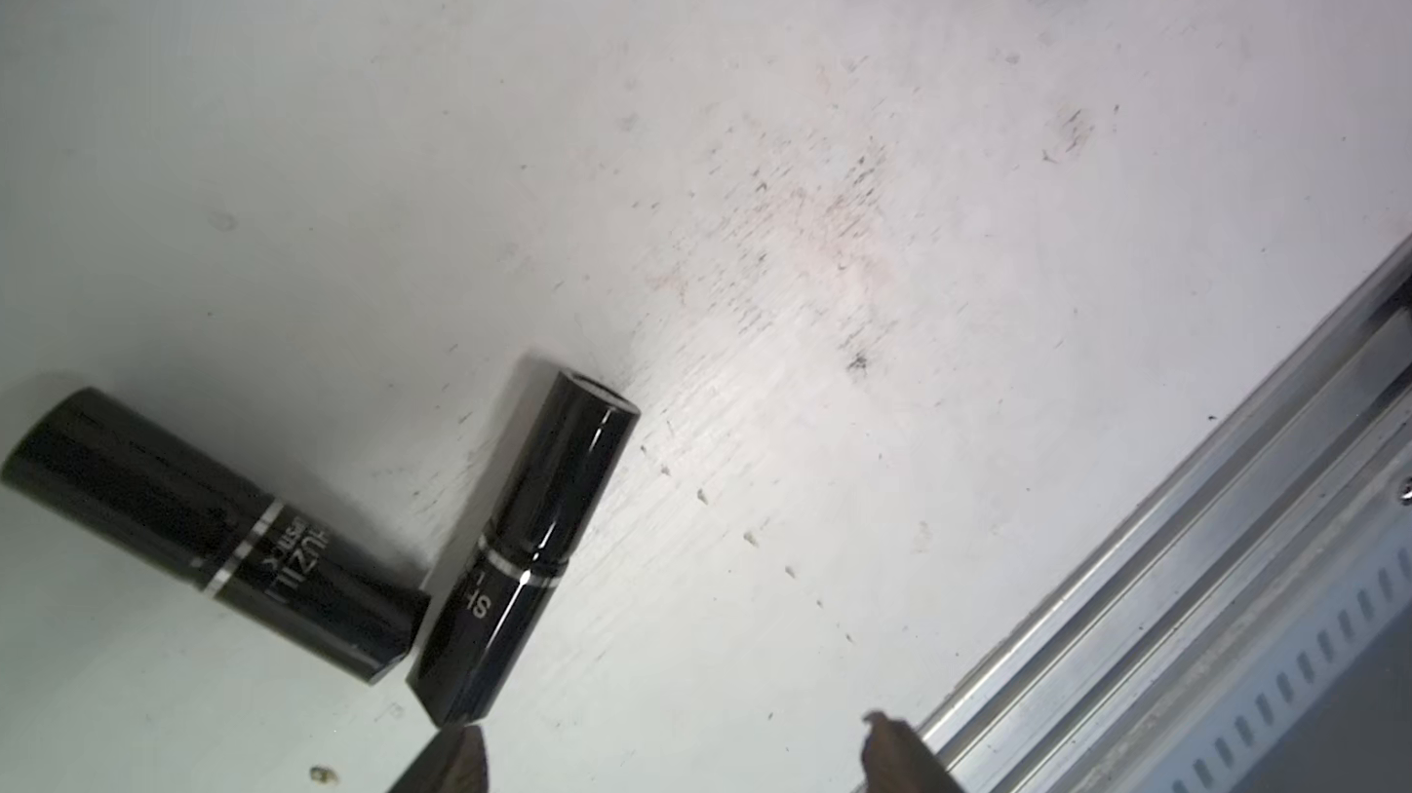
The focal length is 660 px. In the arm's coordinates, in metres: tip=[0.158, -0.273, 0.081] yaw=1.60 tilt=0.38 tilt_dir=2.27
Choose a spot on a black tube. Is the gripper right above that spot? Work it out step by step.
Black tube: pixel (525, 561)
Going straight down, the gripper lands at: (593, 531)
Error right in the image ≈ -0.017 m
Error up in the image ≈ 0.004 m
Image right, in the arm's axes = (cos(yaw), sin(yaw)) = (cos(1.60), sin(1.60)) = (-0.029, 1.000)
Image up, in the arm's axes = (-sin(yaw), cos(yaw)) = (-1.000, -0.029)
Move = error right × image right + error up × image up = -0.017 × (-0.029, 1.000) + 0.004 × (-1.000, -0.029) = (-0.004, -0.017) m
New position = tip + move = (0.158, -0.273) + (-0.004, -0.017) = (0.154, -0.290) m
Length of the move = √((-0.004)² + (-0.017)²) = 0.017 m
Lined up (within 0.02 m)? 0.017 < 0.02, so yes
